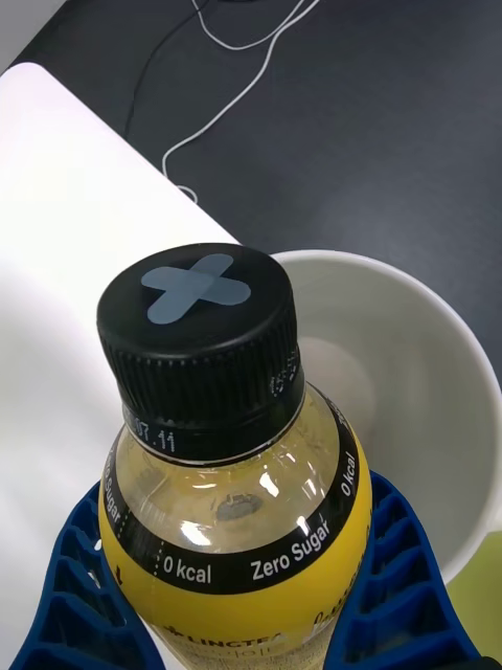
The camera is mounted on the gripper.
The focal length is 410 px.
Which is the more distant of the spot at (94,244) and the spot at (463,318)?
the spot at (463,318)
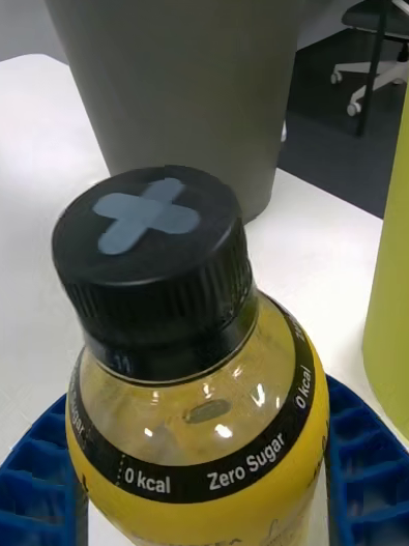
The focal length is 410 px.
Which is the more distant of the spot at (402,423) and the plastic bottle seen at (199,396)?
the spot at (402,423)
